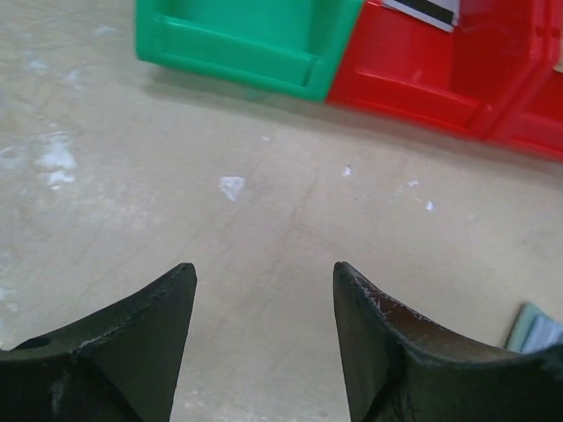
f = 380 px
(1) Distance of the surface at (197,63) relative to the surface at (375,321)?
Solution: Around 7.9 in
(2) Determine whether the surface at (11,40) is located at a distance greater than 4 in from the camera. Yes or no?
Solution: Yes
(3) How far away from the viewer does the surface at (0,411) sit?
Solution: Around 2.0 in
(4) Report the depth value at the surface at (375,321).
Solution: Around 3.5 in
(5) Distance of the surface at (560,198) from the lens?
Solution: Around 12.7 in
